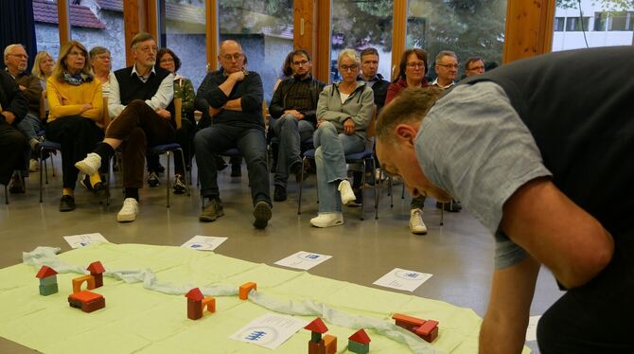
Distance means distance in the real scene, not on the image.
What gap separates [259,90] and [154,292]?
2.06m

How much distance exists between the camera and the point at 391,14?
5.62 meters

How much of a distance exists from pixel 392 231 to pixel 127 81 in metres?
2.26

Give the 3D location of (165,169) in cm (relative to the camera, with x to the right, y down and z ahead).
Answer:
(-152, -7, 543)

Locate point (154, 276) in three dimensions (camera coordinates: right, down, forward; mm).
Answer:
(-700, 431, 2342)

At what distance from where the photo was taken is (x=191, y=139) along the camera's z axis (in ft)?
15.8

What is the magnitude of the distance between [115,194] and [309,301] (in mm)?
2774

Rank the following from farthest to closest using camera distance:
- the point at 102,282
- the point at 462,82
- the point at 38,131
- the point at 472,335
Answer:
the point at 38,131
the point at 102,282
the point at 472,335
the point at 462,82

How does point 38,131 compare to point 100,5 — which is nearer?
point 38,131

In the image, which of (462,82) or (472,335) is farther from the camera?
(472,335)

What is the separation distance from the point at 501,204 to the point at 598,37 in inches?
185

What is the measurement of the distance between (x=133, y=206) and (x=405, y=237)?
177 centimetres

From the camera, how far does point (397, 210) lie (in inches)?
155

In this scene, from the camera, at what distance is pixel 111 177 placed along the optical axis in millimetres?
5086

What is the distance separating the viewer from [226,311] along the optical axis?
80.0 inches

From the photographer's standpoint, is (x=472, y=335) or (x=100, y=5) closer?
(x=472, y=335)

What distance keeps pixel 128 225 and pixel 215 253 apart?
87cm

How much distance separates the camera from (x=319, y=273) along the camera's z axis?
8.30 feet

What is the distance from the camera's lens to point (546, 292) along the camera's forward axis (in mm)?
2312

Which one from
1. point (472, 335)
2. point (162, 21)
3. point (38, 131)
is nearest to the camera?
point (472, 335)

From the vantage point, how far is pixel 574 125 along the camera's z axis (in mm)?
798

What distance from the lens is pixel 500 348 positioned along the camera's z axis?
42.0 inches

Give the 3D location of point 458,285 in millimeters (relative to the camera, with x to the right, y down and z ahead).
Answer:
(626, 480, 2404)
